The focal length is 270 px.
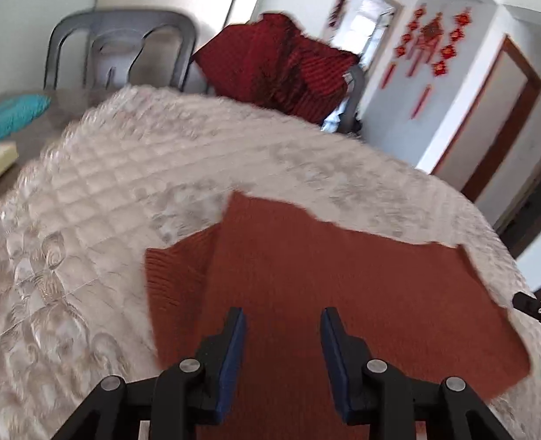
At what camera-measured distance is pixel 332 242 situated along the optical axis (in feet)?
0.713

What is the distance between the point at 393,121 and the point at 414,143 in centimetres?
45.4

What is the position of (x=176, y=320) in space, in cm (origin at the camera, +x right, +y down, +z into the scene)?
(-4.7, 4.9, 12.2)

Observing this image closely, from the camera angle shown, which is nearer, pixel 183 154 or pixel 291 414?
pixel 291 414

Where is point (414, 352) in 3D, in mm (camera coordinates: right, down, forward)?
(96, 87, 146)

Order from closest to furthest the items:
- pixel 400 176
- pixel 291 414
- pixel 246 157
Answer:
pixel 291 414 < pixel 246 157 < pixel 400 176

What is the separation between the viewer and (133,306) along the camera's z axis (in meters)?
0.133

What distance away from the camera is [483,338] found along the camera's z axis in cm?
17.4

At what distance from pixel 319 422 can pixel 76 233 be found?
190mm

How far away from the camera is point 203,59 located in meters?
0.585

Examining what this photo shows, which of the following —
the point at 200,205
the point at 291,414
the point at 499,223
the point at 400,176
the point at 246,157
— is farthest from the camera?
the point at 499,223

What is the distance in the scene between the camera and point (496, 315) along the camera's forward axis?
0.204 meters

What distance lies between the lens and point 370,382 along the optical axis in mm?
65

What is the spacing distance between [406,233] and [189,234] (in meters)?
0.239

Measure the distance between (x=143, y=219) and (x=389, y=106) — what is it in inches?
115.73

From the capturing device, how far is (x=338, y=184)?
32.0 cm

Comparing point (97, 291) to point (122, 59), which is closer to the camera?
point (97, 291)

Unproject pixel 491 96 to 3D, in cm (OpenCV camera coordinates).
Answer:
(196.6, -118.3, 164.4)

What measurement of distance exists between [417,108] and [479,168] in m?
1.001

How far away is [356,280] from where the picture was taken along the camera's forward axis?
0.620 ft

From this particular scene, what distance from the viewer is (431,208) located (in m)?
0.379

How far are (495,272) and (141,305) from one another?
0.460 meters

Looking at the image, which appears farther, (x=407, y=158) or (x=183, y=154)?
(x=407, y=158)
